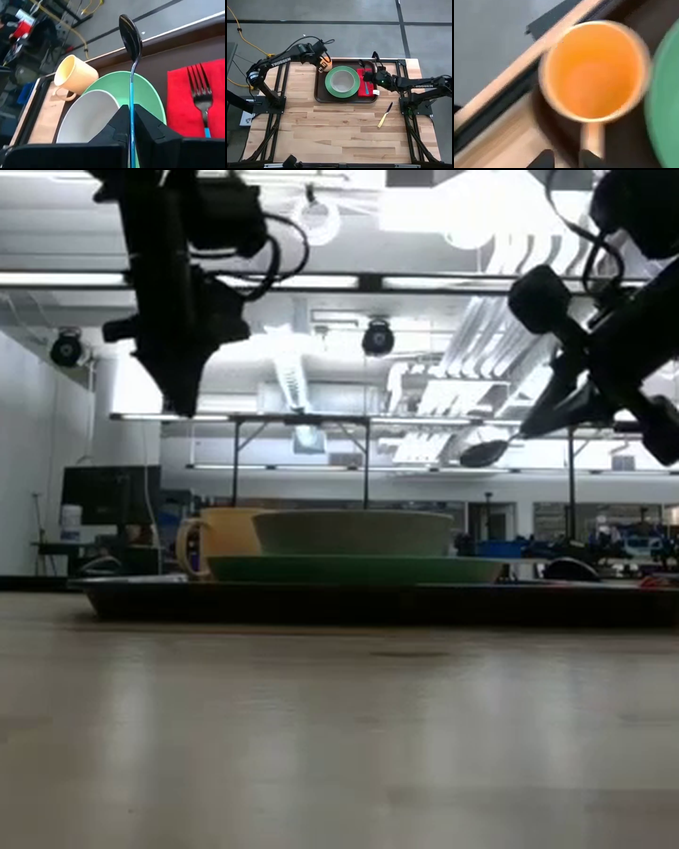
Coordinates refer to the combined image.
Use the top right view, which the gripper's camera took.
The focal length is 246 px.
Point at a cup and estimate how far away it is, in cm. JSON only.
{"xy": [594, 71], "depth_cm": 26.3}
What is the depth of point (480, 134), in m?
0.33
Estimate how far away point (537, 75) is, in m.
0.29
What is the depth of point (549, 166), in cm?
8.7
